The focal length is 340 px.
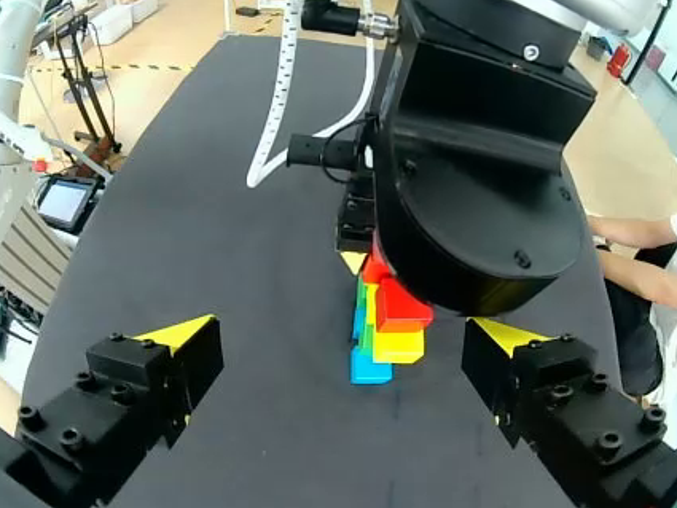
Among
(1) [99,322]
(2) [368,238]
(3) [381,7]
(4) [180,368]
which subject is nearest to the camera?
(4) [180,368]

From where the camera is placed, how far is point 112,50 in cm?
182.4

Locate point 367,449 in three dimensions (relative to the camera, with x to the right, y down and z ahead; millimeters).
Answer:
(22, 173, 258)

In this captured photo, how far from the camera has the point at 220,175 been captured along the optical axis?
1.279 feet

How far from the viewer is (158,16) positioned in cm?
210.6

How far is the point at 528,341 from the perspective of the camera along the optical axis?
0.267ft

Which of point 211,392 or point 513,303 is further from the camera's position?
point 211,392

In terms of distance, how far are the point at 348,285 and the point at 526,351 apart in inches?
10.40

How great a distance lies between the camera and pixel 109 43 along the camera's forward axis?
6.146ft

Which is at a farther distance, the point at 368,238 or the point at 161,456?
the point at 161,456

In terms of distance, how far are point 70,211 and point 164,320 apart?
0.794m

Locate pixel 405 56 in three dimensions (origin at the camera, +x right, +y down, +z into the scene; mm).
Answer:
(19, -56, 83)

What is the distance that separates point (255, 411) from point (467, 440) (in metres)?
0.191

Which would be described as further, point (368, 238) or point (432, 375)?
point (432, 375)

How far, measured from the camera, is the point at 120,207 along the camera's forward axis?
1.160 feet

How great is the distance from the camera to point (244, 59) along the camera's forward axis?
0.524 meters

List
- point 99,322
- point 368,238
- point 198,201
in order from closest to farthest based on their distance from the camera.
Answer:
point 368,238, point 99,322, point 198,201

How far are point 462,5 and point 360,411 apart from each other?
294 millimetres

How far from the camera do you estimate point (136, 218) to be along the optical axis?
0.349 m

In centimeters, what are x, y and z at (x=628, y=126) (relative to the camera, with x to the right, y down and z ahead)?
(248.0, -97.7, 192.0)

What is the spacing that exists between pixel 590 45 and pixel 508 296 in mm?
4662

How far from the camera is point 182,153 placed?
40.3 cm

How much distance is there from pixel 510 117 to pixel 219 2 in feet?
10.676
